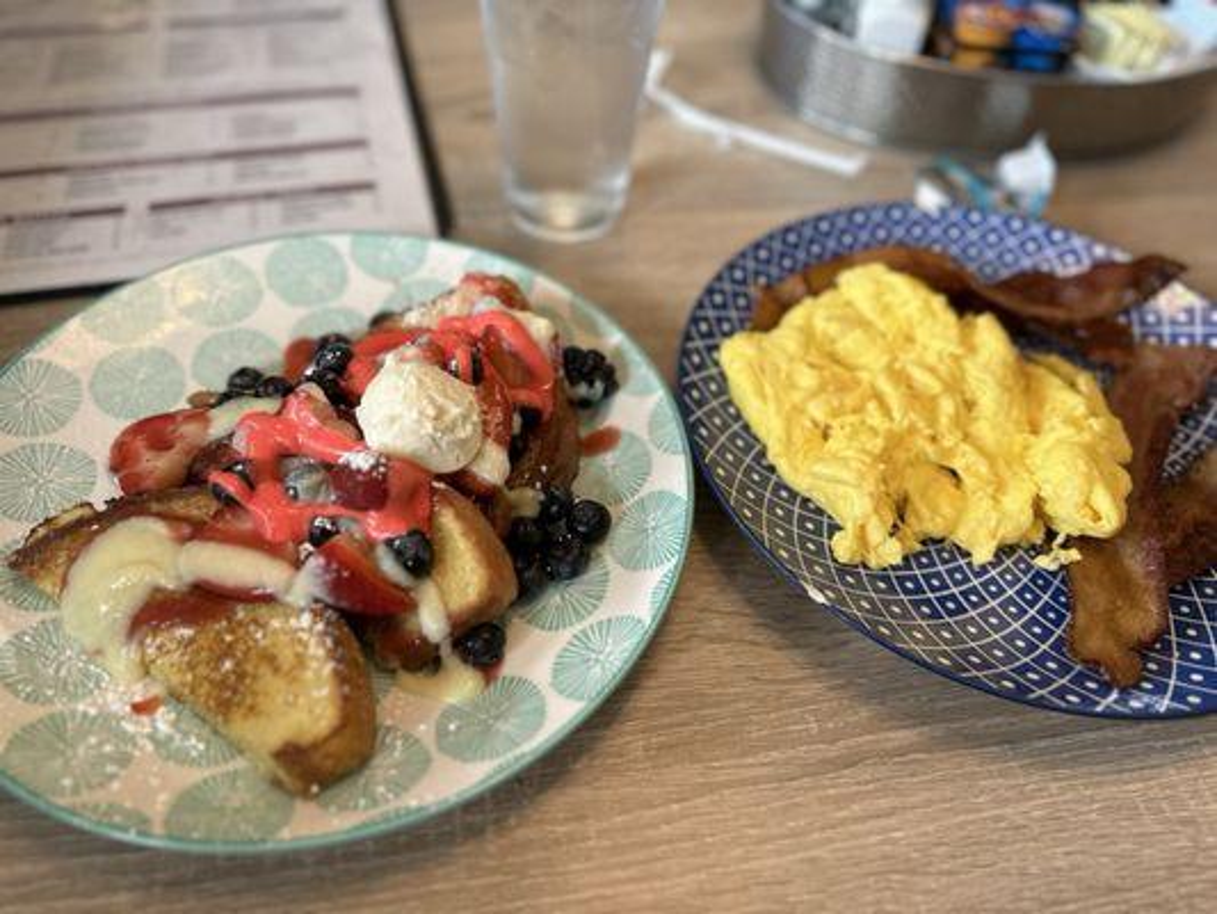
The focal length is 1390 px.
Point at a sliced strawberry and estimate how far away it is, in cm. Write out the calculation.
Location: (355, 579)
Edges: (318, 549), (405, 611)
Span in pixels = sqrt((405 - 318)^2 + (611 - 549)^2) = 107 px
Real span ≈ 3.3 cm
Distance from the camera = focal length * real span / span in pixels = 1390 * 3.3 / 107 = 42.9 cm
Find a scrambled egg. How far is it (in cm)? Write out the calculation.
Location: (925, 421)
Edges: (724, 348), (1126, 494)
Span in pixels = sqrt((1126 - 724)^2 + (494 - 348)^2) = 428 px
Real span ≈ 16.1 cm
Distance from the camera = focal length * real span / span in pixels = 1390 * 16.1 / 428 = 52.3 cm
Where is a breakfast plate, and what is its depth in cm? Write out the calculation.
Location: (939, 579)
Edges: (743, 250), (1149, 716)
Span in pixels = sqrt((1149 - 743)^2 + (716 - 250)^2) = 618 px
Real span ≈ 21.8 cm
Distance from the camera = focal length * real span / span in pixels = 1390 * 21.8 / 618 = 49.0 cm
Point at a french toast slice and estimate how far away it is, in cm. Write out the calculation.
Location: (238, 654)
Edges: (55, 517), (366, 759)
Span in pixels = sqrt((366 - 55)^2 + (759 - 517)^2) = 394 px
Real span ≈ 12.0 cm
Distance from the camera = focal length * real span / span in pixels = 1390 * 12.0 / 394 = 42.3 cm
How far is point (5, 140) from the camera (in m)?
0.658
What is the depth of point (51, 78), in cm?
70.5
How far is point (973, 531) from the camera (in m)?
0.499
